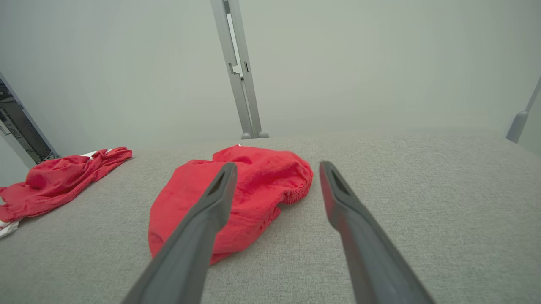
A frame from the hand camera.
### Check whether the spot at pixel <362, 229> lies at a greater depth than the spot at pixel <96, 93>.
no

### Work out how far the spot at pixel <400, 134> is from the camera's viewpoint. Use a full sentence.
The spot at pixel <400, 134> has a depth from the camera of 16.4 inches.

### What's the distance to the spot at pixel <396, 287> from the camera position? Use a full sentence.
The scene depth at the spot at pixel <396, 287> is 2.1 inches.

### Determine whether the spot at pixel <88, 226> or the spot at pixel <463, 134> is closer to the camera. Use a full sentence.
Of the spot at pixel <88, 226> and the spot at pixel <463, 134>, the camera is closer to the spot at pixel <88, 226>.

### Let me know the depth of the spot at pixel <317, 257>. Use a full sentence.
The distance from the camera to the spot at pixel <317, 257> is 8.6 inches.

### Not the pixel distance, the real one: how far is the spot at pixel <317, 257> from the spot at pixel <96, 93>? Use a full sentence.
The 3D distance between the spot at pixel <317, 257> and the spot at pixel <96, 93> comes to 39.1 inches.

